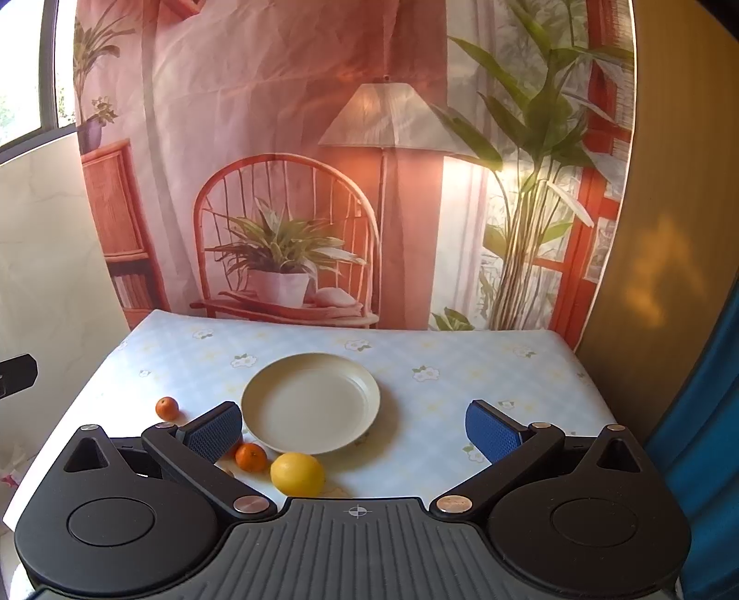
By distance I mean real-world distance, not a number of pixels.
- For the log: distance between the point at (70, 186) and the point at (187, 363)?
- Roughly 73.5 centimeters.
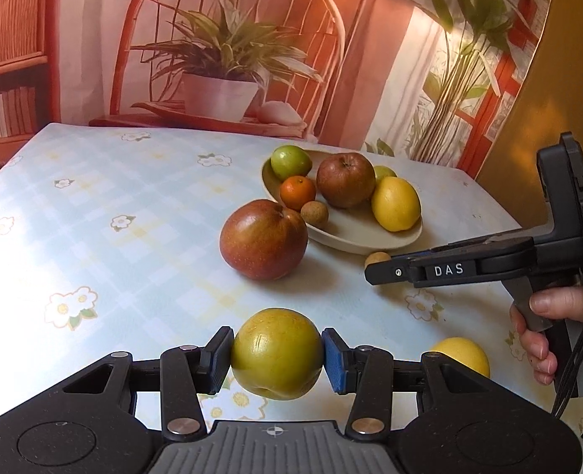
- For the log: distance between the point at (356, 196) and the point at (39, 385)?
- Roughly 32.8 centimeters.
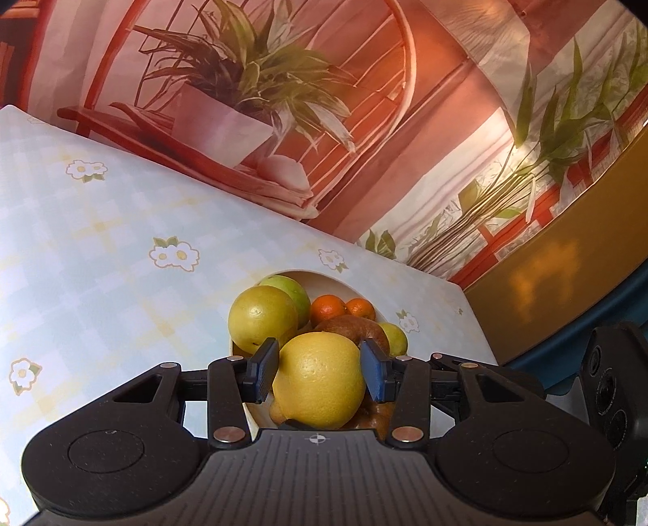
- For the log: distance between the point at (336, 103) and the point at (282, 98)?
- Roughly 7.2 centimeters.
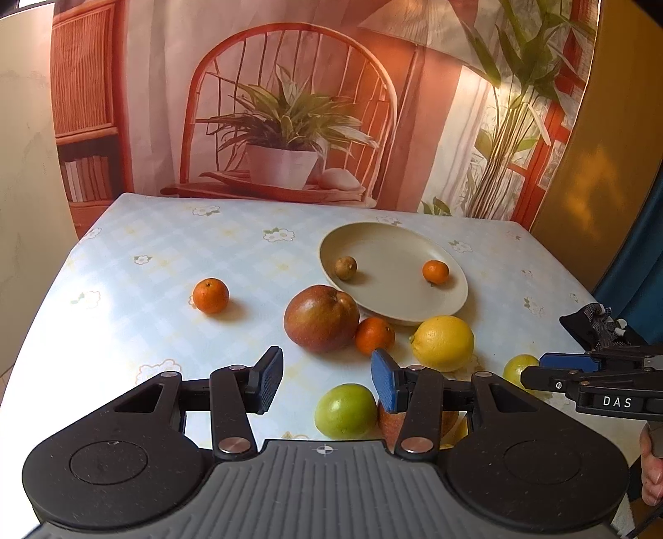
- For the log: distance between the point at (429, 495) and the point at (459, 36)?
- Roughly 67.8 centimeters.
